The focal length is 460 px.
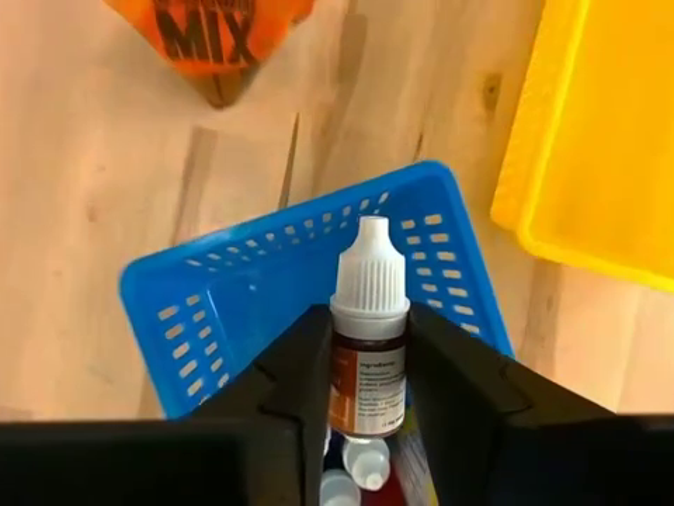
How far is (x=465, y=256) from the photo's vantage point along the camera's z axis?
15.1 cm

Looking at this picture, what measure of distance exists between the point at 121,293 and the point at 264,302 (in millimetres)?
71

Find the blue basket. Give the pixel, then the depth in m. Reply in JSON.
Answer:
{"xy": [202, 301], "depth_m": 0.191}

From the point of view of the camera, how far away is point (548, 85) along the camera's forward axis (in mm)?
168

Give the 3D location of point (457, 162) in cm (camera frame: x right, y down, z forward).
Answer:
(5.4, -4.1, 20.7)

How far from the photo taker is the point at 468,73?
20.6 centimetres

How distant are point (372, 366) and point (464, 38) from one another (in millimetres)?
169

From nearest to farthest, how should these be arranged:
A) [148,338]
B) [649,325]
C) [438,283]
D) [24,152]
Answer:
1. [148,338]
2. [438,283]
3. [24,152]
4. [649,325]

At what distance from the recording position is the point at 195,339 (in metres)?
0.17

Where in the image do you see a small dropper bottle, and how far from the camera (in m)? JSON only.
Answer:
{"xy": [368, 346], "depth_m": 0.097}

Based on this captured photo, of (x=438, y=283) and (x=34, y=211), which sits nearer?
(x=438, y=283)

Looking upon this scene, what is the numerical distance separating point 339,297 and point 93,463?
6.8 cm

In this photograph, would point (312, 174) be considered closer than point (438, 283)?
No

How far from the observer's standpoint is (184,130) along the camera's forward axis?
19.7cm

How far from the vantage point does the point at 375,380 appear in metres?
0.10

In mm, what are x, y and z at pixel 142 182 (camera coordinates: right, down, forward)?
(-84, -31, 196)

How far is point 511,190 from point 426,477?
0.360ft

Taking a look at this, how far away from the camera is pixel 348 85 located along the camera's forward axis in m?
0.20

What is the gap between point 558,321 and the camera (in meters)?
0.21
